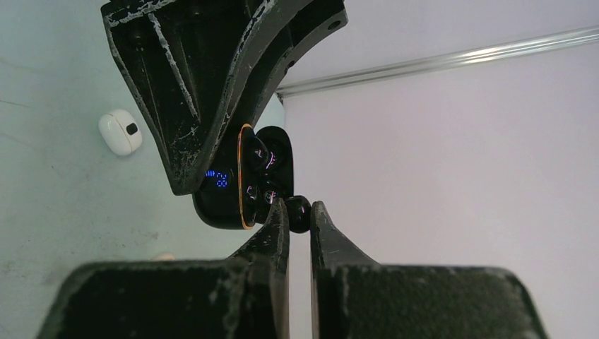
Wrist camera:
more distant: the surface at x=245, y=182 or the surface at x=25, y=31	the surface at x=25, y=31
the surface at x=303, y=32 depth estimate	15.7cm
straight-line distance the surface at x=54, y=82 to the surface at x=523, y=234	85.6cm
